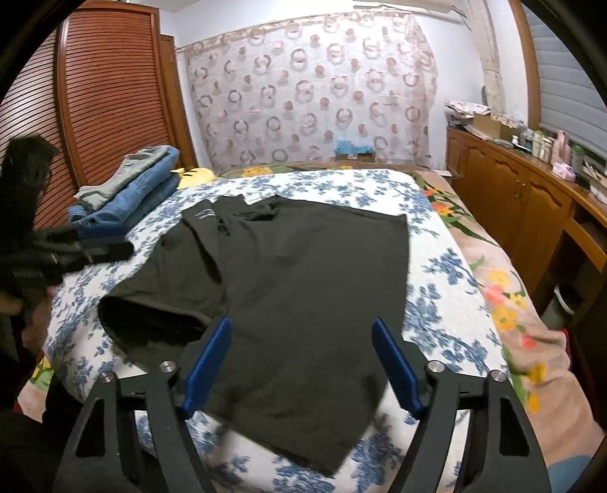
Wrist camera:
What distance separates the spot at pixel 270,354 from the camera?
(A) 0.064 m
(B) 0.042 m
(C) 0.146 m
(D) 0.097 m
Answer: (C) 0.146 m
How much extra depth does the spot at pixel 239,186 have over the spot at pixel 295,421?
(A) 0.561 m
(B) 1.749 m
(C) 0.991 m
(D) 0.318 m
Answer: (D) 0.318 m
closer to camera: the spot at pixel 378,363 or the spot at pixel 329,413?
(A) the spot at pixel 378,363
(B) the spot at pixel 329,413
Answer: (B) the spot at pixel 329,413
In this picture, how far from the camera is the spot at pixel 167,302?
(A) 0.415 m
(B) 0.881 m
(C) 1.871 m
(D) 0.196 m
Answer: (D) 0.196 m
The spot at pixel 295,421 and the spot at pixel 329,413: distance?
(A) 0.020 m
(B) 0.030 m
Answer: (A) 0.020 m
